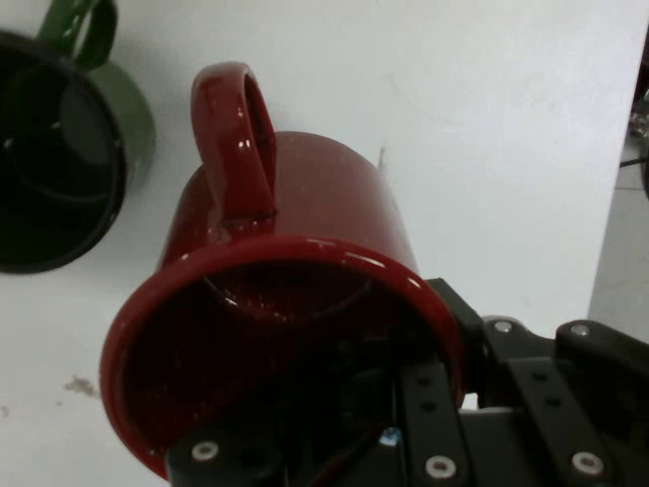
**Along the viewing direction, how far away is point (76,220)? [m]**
0.287

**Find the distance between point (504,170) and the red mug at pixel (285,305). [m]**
0.150

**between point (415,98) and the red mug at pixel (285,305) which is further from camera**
point (415,98)

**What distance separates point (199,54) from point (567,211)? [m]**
0.203

